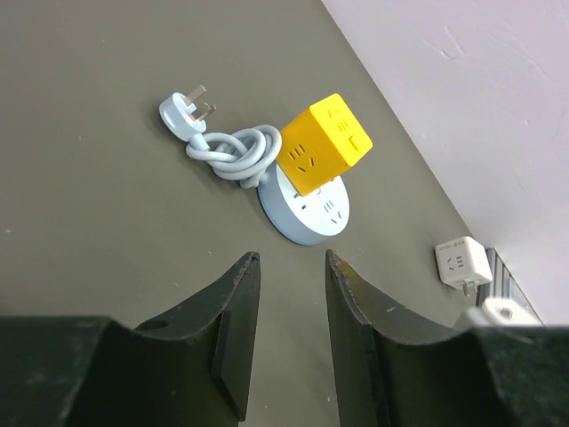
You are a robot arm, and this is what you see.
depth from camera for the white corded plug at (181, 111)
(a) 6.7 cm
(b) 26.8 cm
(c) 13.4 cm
b
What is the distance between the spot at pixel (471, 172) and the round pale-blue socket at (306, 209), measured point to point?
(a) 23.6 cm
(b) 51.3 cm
b
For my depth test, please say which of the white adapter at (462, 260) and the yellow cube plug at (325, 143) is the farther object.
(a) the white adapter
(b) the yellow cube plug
a
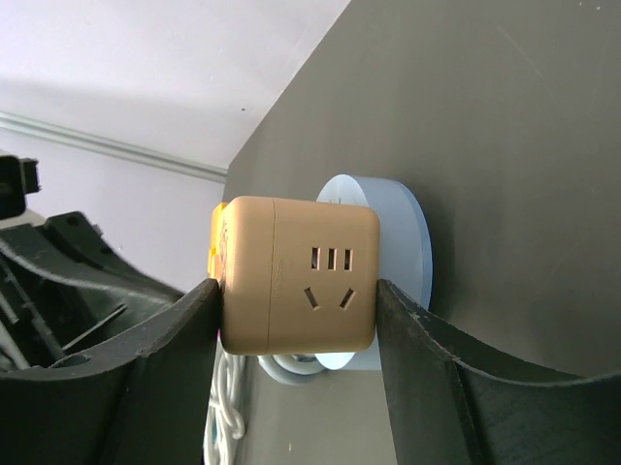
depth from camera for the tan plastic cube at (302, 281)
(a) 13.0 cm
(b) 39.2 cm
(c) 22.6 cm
a
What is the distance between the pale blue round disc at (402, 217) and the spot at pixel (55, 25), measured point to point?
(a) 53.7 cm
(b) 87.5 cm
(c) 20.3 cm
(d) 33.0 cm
a
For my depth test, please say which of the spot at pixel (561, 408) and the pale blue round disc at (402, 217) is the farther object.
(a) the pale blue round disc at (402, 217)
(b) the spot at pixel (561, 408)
a
